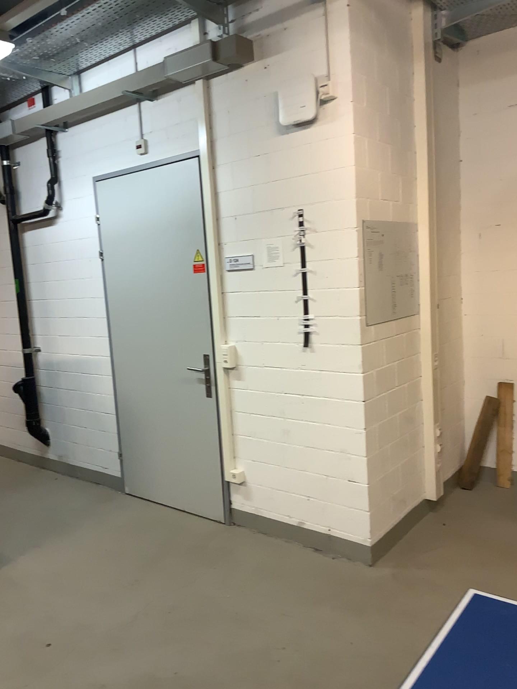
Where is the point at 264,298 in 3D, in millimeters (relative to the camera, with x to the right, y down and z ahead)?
(37, -219, 3283)

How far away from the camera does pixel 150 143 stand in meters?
3.71

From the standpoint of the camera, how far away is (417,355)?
335 cm

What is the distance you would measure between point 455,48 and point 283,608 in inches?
139

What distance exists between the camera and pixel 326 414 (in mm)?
3111

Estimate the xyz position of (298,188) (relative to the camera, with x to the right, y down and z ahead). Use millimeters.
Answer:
(220, -788, 3035)

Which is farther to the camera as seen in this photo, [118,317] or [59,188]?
[59,188]

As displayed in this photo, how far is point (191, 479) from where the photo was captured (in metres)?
3.84

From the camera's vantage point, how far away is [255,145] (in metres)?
3.18

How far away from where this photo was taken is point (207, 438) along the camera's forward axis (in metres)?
3.69

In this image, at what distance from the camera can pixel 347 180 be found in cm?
284

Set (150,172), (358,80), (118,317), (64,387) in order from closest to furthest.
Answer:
(358,80) < (150,172) < (118,317) < (64,387)

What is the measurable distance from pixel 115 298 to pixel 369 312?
194 cm

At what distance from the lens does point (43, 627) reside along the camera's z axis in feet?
8.76

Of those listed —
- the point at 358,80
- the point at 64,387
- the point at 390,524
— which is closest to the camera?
the point at 358,80

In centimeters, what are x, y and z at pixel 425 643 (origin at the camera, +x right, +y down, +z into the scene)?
(70, 128, 239)

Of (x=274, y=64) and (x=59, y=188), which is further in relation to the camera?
(x=59, y=188)

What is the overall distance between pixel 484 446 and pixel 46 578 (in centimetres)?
298

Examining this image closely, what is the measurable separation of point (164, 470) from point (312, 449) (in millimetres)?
1292

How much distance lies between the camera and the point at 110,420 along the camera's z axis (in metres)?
4.36

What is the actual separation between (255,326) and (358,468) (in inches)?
39.0

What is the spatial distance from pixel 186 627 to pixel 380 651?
86cm

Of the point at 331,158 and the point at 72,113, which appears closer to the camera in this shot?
the point at 331,158
